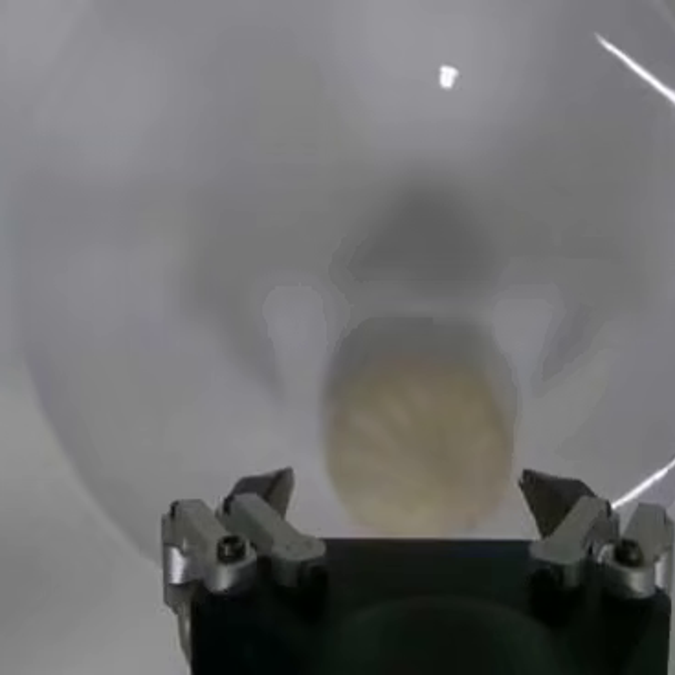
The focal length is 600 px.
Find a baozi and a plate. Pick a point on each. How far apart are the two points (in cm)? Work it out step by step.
Baozi: at (415, 428), depth: about 26.7 cm
Plate: at (156, 277), depth: about 25.7 cm
Offset across the image: about 12.9 cm
Depth offset = 26.7 - 25.7 = 1.0 cm
Total distance = sqrt(offset across the image^2 + depth offset^2) = sqrt(12.9^2 + 1.0^2) = 12.9 cm
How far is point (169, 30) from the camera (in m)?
0.246
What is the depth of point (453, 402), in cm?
26.9
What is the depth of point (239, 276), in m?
0.260
